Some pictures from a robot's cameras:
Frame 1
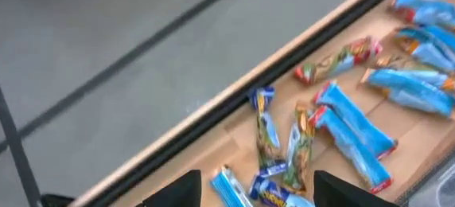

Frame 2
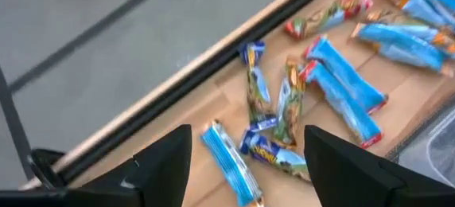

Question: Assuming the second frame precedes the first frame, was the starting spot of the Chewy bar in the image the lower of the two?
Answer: no

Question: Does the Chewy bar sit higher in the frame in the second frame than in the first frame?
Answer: yes

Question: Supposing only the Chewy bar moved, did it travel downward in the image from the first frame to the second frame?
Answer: no

